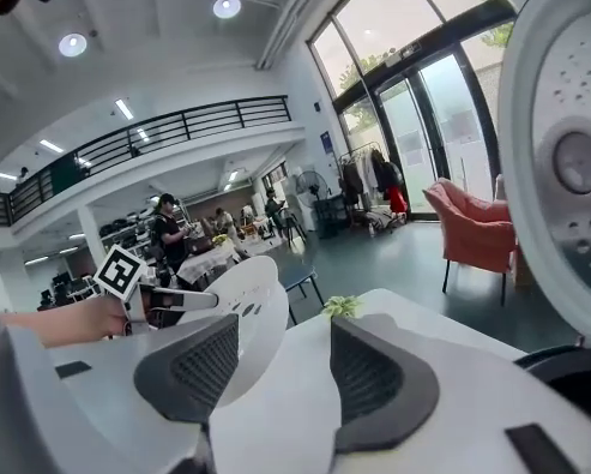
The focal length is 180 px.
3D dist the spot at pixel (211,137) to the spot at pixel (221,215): 7 ft
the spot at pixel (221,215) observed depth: 16 ft
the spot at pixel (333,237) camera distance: 12 ft
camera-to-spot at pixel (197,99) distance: 11 ft
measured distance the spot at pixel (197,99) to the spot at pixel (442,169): 17 ft
